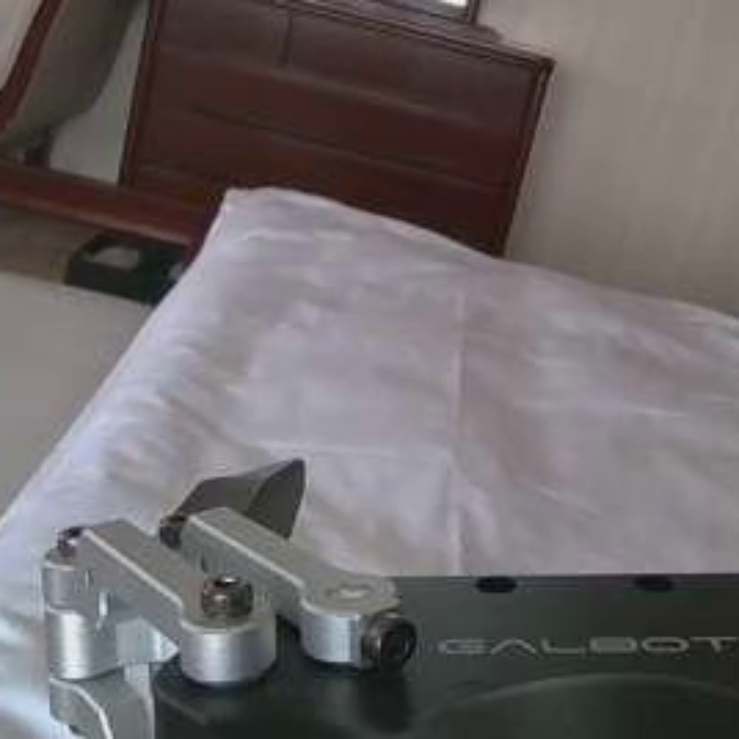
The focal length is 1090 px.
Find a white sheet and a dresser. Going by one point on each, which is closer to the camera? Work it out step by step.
White sheet: pixel (494, 417), depth ≈ 107.8 cm
Dresser: pixel (274, 81), depth ≈ 310.9 cm
Compare the depths: 107.8 < 310.9
Closer: white sheet
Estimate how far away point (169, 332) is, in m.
1.163
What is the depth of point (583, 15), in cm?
359.3
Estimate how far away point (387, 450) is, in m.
0.950
